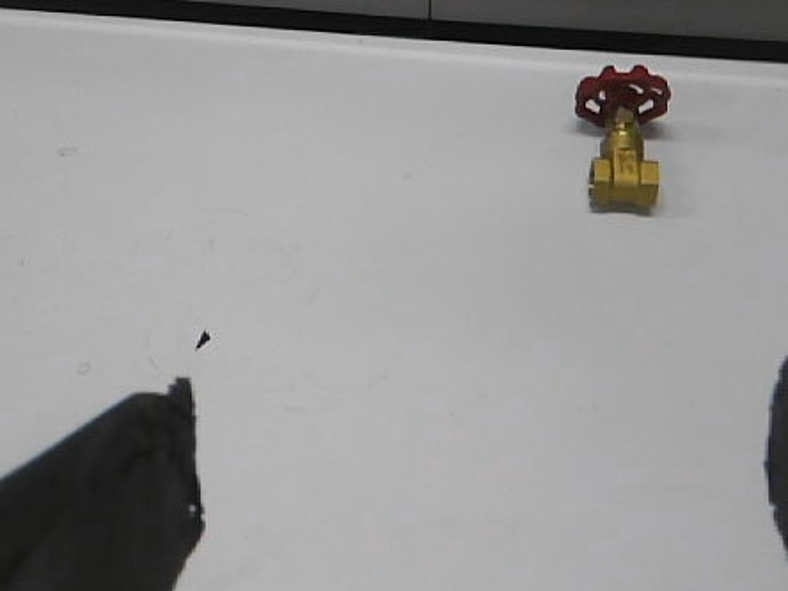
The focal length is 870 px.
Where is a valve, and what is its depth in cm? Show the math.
Location: (614, 98)
Opposite edges: (622, 71), (622, 206)
Span in the image = 206 - 71 = 135 px
Physical span ≈ 7.0 cm
Distance = focal length × physical span / span in the image = 870 × 7.0 / 135 = 45.1 cm
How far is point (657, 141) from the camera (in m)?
0.49
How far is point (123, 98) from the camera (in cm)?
49.6
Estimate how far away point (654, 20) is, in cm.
52.5
